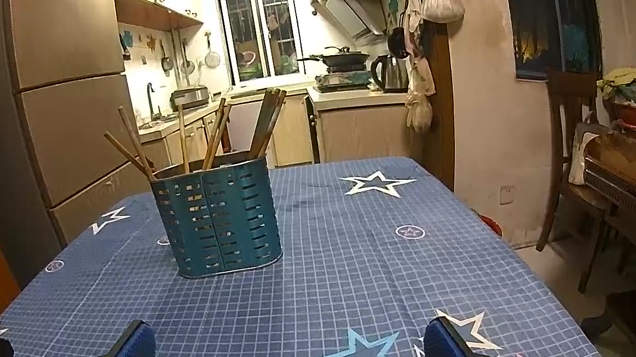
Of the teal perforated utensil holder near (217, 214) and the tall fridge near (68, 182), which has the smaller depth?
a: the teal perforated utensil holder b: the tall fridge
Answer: a
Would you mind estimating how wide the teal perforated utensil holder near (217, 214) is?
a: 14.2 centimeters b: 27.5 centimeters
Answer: a
